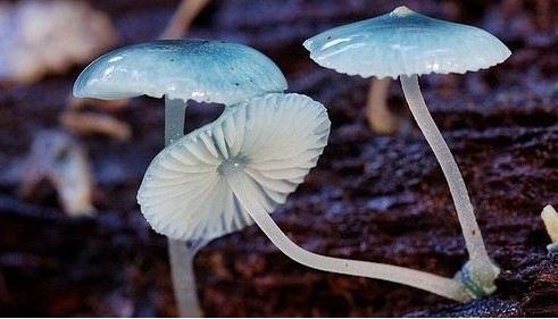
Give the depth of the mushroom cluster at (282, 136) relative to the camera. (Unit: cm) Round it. 7 cm.
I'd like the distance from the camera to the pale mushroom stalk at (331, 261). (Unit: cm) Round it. 7 cm.
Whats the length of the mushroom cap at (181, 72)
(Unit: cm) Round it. 1 cm.
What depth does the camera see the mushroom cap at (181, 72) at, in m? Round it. 0.07 m.
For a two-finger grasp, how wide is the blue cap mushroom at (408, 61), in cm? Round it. 1 cm.
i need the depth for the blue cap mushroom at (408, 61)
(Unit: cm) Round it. 6 cm.
